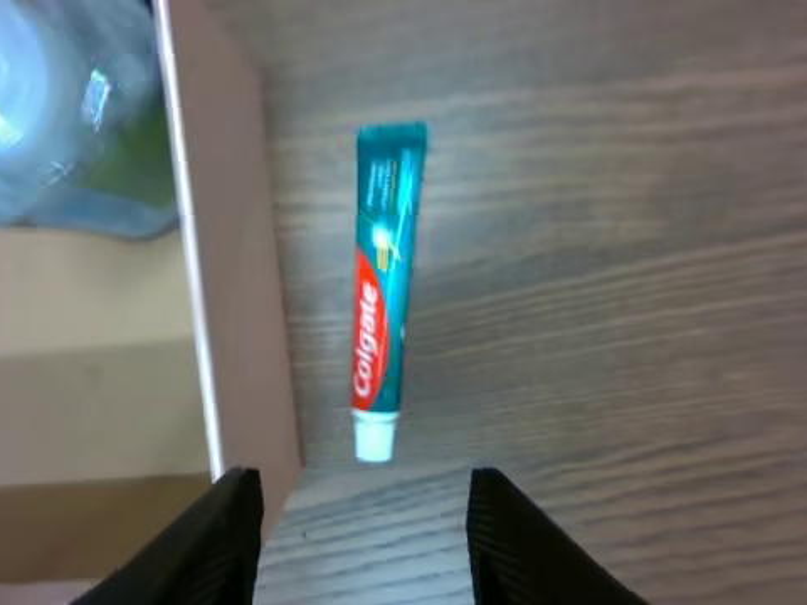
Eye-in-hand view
**Need the Colgate toothpaste tube's length. Answer in a sentence.**
I'd guess 15.4 cm.

**How far from the camera would you say the Colgate toothpaste tube is? Answer in a sentence.**
It's 24.2 cm away.

**Jaw opening for the Colgate toothpaste tube? Tell me briefly.**
Around 2.4 cm, I'd say.

